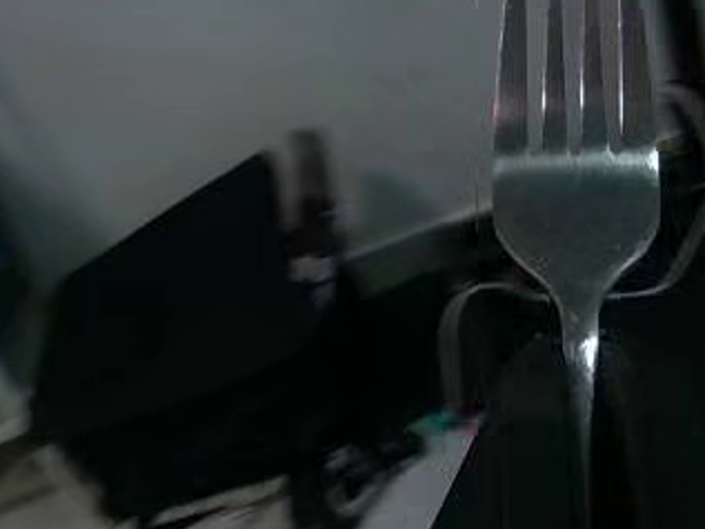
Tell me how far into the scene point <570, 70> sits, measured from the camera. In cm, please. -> Approximately 11.8 centimeters
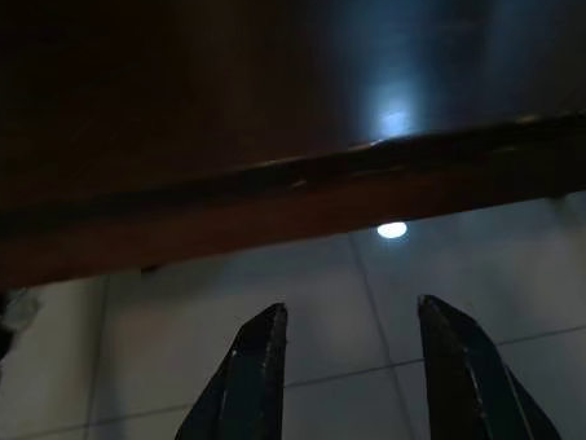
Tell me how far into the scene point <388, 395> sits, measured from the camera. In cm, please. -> Approximately 94.0 centimeters
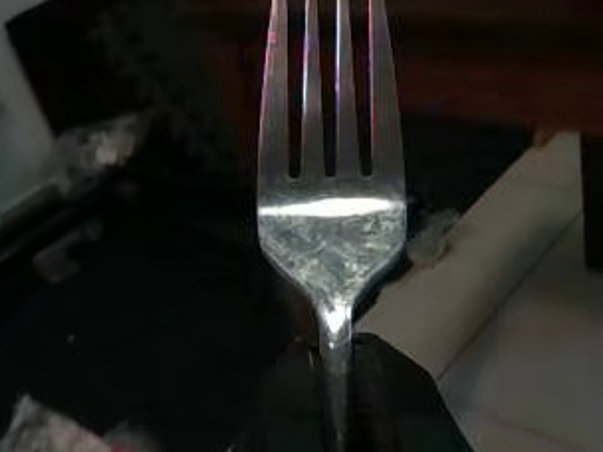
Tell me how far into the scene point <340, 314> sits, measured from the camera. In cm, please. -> Approximately 10.8 centimeters
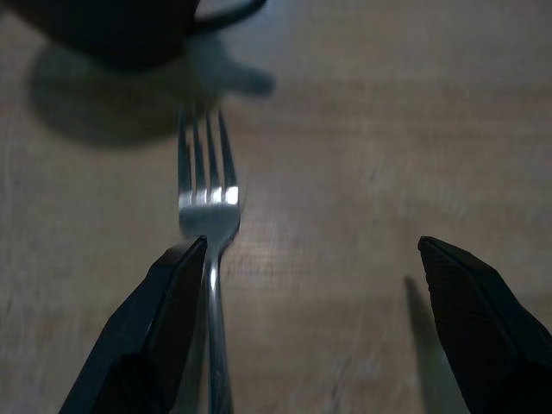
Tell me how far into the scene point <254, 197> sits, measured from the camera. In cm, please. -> Approximately 12.9 centimeters
